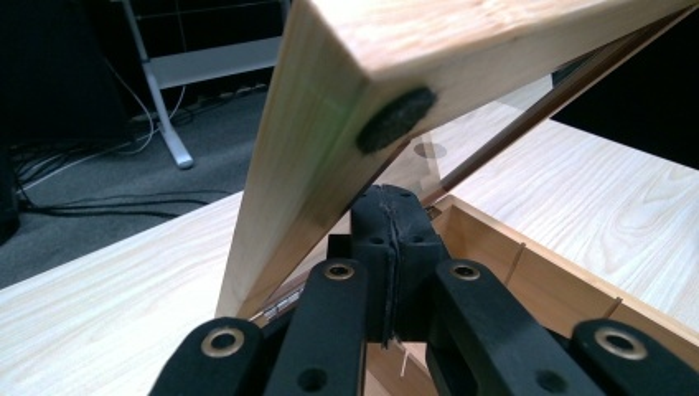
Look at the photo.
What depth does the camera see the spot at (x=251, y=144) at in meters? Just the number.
1.8
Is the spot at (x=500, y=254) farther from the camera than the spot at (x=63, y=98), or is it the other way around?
spot at (x=63, y=98)
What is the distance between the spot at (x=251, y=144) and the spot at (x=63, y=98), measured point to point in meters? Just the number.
0.8
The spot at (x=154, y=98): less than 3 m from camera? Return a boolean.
true
